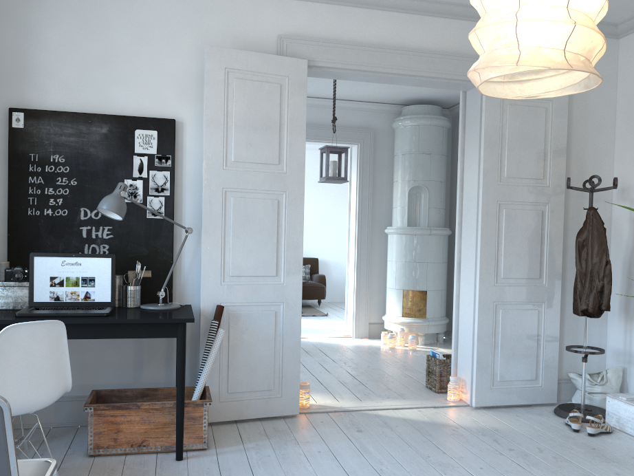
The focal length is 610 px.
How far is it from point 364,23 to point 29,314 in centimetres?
277

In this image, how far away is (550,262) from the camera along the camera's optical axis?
4411 millimetres

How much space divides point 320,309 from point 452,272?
3.18 meters

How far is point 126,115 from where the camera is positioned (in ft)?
12.4

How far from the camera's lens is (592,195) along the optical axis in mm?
4190

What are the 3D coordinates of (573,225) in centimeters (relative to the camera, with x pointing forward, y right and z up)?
(455, 192, 9)

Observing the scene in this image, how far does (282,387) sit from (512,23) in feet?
9.84

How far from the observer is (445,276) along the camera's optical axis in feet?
23.1

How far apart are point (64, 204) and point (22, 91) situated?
28.2 inches

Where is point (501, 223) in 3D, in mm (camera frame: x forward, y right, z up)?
(4327, 1314, 105)

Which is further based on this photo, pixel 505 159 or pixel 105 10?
pixel 505 159

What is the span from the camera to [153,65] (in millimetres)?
3859

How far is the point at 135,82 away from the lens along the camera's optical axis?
3833 mm

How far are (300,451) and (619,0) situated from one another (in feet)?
11.7

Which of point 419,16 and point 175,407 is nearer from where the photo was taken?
point 175,407

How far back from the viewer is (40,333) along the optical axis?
253cm

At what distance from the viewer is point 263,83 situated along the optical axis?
3.89 meters

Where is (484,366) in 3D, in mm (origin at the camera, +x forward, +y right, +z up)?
(4296, 1192, -913)

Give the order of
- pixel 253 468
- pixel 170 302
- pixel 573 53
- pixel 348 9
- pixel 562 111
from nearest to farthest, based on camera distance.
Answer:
1. pixel 573 53
2. pixel 253 468
3. pixel 170 302
4. pixel 348 9
5. pixel 562 111

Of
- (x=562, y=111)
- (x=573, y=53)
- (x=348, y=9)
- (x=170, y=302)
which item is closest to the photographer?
(x=573, y=53)

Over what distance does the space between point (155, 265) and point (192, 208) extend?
0.44 meters

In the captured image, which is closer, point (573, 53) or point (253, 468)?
point (573, 53)

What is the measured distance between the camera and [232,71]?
3824 millimetres
